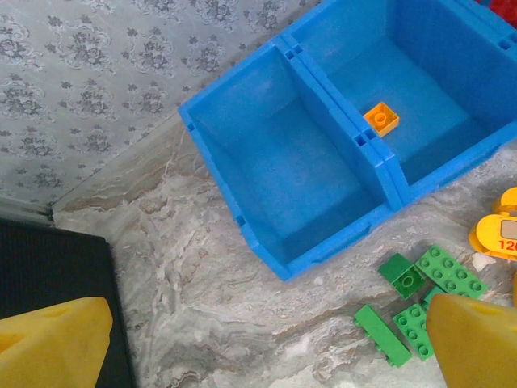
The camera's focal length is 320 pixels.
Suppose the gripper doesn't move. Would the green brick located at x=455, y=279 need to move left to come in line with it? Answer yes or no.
yes
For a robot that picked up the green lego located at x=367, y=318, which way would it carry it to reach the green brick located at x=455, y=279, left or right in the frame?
right
